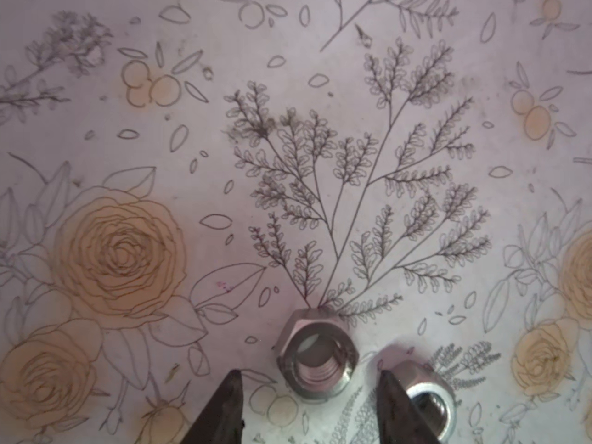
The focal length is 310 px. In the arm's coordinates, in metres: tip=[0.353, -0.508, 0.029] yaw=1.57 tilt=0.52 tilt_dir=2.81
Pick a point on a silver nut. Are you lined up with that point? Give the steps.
Silver nut: at (317, 363)
Where the gripper would land: (310, 369)
Gap right in the image ≈ 0.002 m
Gap up in the image ≈ 0.002 m
Image right, in the arm's axes = (cos(yaw), sin(yaw)) = (cos(1.57), sin(1.57)) = (0.001, 1.000)
Image up, in the arm's axes = (-sin(yaw), cos(yaw)) = (-1.000, 0.001)
Move = gap right · image right + gap up · image up = 0.002 · (0.001, 1.000) + 0.002 · (-1.000, 0.001) = (-0.002, 0.002) m
Target = tip + move = (0.353, -0.508) + (-0.002, 0.002) = (0.351, -0.506) m
Length of the move = √((-0.002)² + 0.002²) = 0.003 m
Lined up (within 0.02 m)? 0.003 < 0.02, so yes
